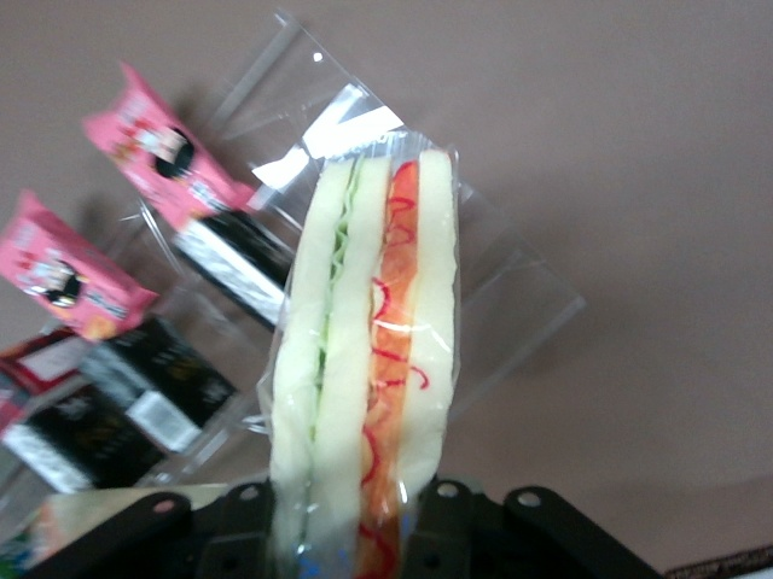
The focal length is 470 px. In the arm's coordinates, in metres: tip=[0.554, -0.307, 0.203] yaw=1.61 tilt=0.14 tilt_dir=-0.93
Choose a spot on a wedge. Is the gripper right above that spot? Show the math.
Wedge: at (362, 375)
Where the gripper would land: (362, 449)
Gap right in the picture ≈ 0.007 m
Gap up in the picture ≈ 0.039 m
Picture right, in the arm's axes = (cos(yaw), sin(yaw)) = (cos(1.61), sin(1.61)) = (-0.039, 0.999)
Picture up, in the arm's axes = (-sin(yaw), cos(yaw)) = (-0.999, -0.039)
Move = gap right × picture right + gap up × picture up = 0.007 × (-0.039, 0.999) + 0.039 × (-0.999, -0.039) = (-0.039, 0.005) m
Target = tip + move = (0.554, -0.307) + (-0.039, 0.005) = (0.515, -0.302) m
Length of the move = √((-0.039)² + 0.005²) = 0.039 m
Lined up (within 0.02 m)? 0.039 ≥ 0.02, so no
